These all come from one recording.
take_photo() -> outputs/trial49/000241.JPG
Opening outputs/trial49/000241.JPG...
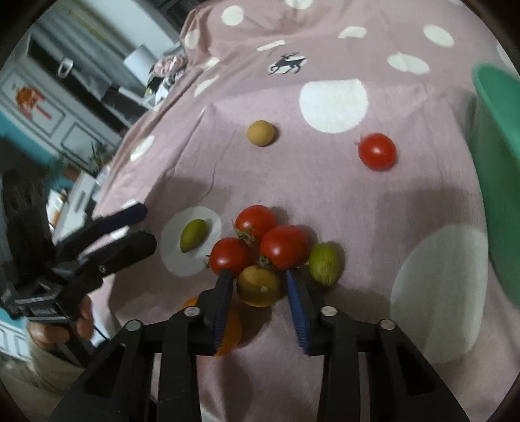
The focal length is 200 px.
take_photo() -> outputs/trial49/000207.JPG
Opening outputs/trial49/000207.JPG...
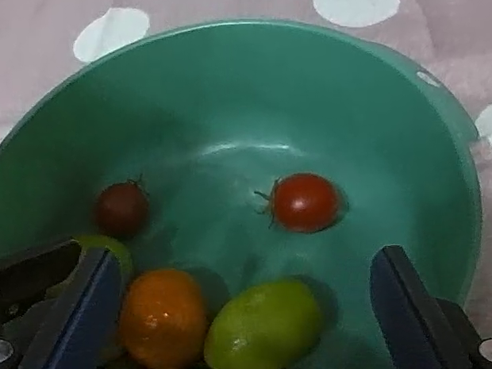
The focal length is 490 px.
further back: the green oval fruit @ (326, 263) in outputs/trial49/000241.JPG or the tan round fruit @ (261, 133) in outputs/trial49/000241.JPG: The tan round fruit.
